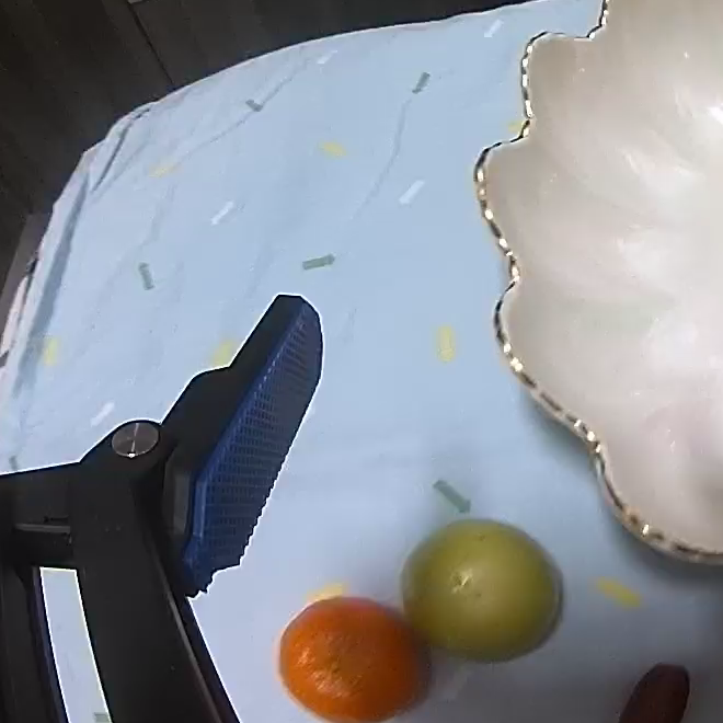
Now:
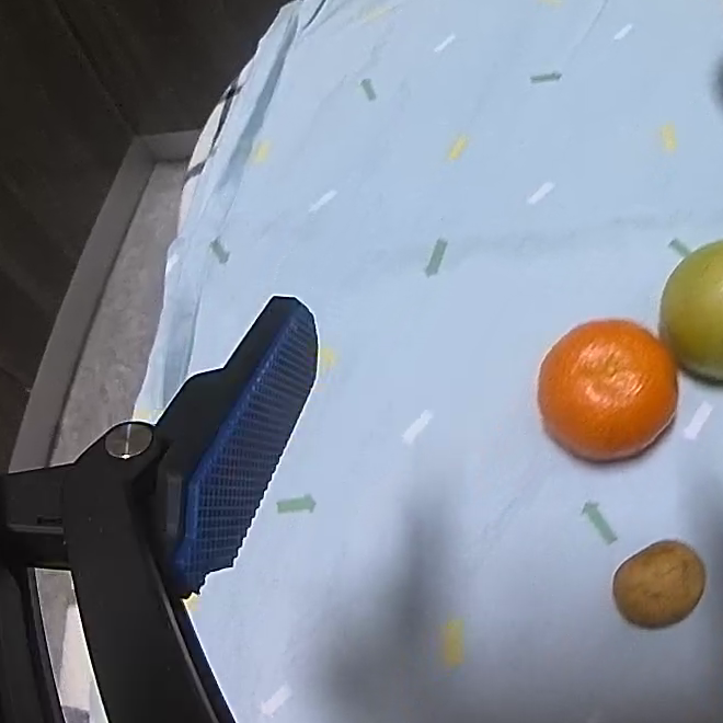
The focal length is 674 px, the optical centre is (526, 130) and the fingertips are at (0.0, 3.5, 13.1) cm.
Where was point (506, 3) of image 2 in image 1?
[289, 154]
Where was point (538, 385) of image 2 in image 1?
[279, 660]
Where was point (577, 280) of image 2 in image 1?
[335, 527]
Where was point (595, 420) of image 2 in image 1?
[327, 701]
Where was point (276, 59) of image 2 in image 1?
[65, 232]
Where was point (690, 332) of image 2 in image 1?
[427, 617]
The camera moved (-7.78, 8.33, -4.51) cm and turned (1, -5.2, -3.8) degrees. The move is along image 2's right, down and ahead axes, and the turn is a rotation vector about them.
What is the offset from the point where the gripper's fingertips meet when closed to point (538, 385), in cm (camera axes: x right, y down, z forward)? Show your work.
Match in image 1: (279, 660)
Lens distortion: too large to triangulate
Depth by eye ≈ 20.0 cm
Right of the camera ≈ 0.4 cm
Down from the camera ≈ 7.9 cm
Offset = (right, down, depth) - fingertips = (0.4, 7.9, 20.0) - (0.0, 3.5, 13.1) = (0.4, 4.4, 6.9) cm
Between the fingers? no
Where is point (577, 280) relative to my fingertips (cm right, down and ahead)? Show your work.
Match in image 1: (335, 527)
Lens distortion: too large to triangulate
Depth by eye ≈ 25.0 cm
Right of the camera = (x - centre x) × depth / focal length = (577 - 526) × 25.0 / 674 = 1.9 cm
Down from the camera = (y - centre y) × depth / focal length = (280 - 130) × 25.0 / 674 = 5.6 cm
Offset = (right, down, depth) - fingertips = (1.9, 5.6, 25.0) - (0.0, 3.5, 13.1) = (1.9, 2.1, 11.9) cm
Between the fingers? no
